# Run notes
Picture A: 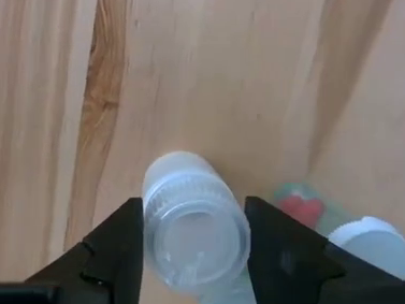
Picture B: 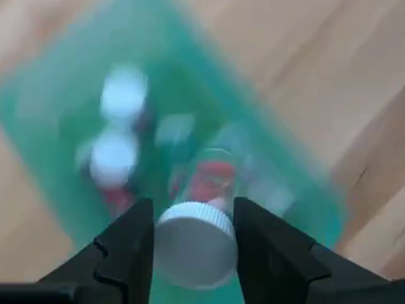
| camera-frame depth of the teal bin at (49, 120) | 278 mm |
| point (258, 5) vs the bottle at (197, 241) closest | the bottle at (197, 241) |
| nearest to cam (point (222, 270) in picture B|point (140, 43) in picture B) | point (222, 270) in picture B |
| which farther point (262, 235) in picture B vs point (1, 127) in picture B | point (1, 127) in picture B |
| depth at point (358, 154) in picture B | 269 mm |
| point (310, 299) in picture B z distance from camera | 65 mm |
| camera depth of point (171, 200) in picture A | 101 mm |
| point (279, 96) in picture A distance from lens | 169 mm |
